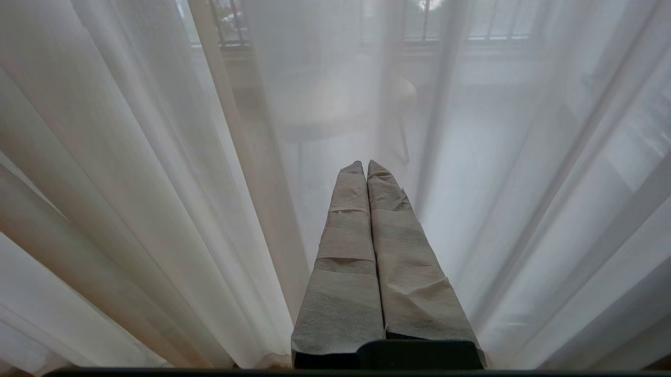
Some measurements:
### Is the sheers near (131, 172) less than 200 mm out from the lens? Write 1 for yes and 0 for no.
0

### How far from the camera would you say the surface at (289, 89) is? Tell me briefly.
Maybe 420 mm.

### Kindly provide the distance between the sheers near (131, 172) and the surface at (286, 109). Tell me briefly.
Estimated: 230 mm.

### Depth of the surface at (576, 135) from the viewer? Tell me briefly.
Close to 451 mm.

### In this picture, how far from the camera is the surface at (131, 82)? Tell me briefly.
392 mm.

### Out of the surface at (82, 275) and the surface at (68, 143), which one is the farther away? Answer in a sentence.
I think the surface at (82, 275).

